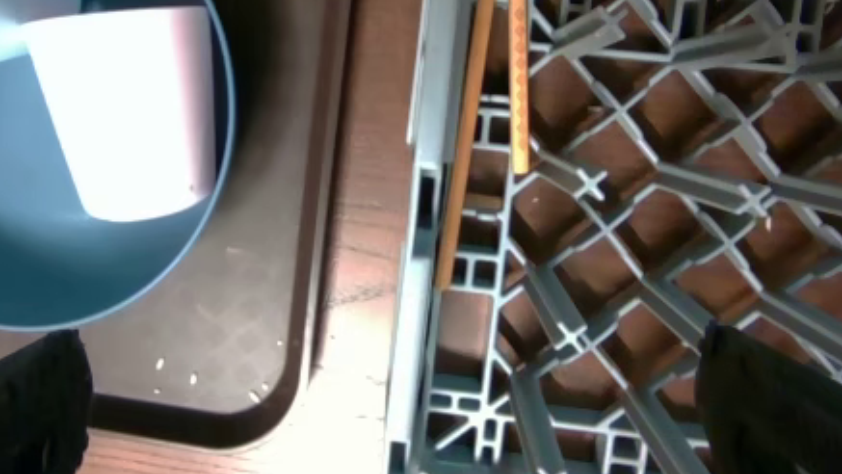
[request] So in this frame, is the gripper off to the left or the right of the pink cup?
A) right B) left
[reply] A
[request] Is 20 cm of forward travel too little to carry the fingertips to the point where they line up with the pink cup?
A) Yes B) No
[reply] B
